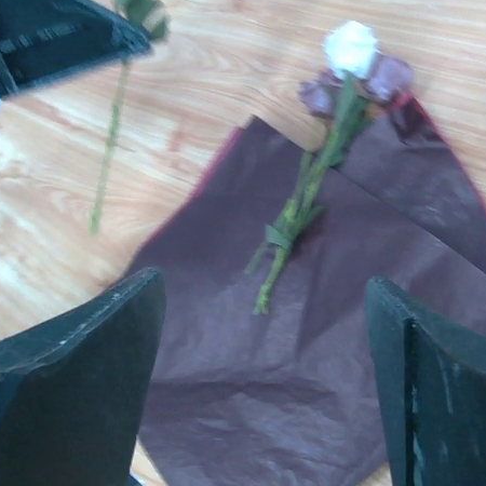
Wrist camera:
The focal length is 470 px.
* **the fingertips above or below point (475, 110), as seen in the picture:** below
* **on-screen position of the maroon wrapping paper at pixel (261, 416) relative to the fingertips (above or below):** below
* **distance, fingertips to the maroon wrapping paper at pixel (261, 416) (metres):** 0.236
